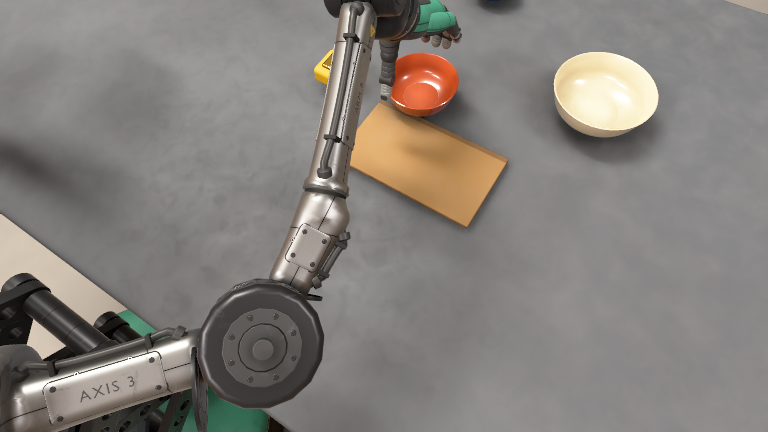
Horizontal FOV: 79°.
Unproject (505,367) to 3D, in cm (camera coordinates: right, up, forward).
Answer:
(14.5, -18.1, 56.0)

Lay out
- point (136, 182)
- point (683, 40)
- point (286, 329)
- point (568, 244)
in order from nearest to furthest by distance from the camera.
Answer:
point (286, 329), point (568, 244), point (136, 182), point (683, 40)

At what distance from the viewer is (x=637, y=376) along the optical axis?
0.55 metres

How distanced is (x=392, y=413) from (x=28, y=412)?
34.9 centimetres

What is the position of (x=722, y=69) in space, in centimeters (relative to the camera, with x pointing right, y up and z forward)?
(53.6, 23.2, 74.2)

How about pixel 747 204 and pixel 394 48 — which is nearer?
pixel 394 48

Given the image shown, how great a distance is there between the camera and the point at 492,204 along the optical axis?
65.6 cm

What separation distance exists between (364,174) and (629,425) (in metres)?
0.45

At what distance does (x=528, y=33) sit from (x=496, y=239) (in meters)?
0.39

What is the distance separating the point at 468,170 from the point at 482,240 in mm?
106

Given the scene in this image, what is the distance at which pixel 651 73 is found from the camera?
74.5 cm

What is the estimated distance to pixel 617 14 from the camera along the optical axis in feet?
2.64

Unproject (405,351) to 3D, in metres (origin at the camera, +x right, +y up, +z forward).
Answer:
(0.026, -0.166, 0.574)

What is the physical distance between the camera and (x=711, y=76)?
0.74 m

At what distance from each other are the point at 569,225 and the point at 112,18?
87.0cm

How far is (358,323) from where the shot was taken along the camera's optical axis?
59.2 centimetres

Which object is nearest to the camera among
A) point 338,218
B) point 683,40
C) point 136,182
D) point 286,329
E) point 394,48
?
point 286,329

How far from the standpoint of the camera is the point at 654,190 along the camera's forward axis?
0.65 m

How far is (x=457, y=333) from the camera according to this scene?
580 mm

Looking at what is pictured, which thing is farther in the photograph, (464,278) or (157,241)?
(157,241)

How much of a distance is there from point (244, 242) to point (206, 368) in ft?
1.07

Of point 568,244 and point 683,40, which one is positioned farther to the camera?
point 683,40

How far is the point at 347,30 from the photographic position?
1.367 feet
